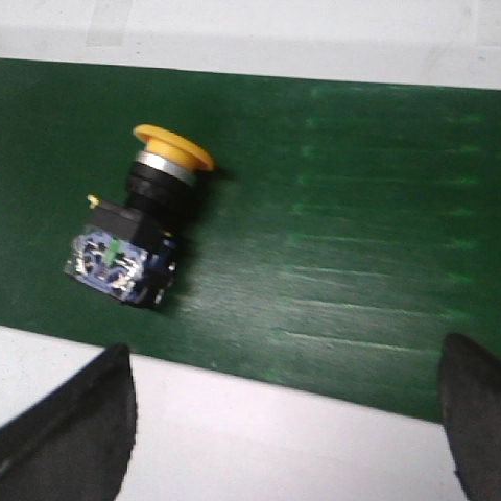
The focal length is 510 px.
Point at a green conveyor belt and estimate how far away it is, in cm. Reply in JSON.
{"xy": [375, 219], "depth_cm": 23.3}
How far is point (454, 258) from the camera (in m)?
0.221
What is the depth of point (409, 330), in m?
0.217
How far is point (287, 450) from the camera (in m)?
0.219
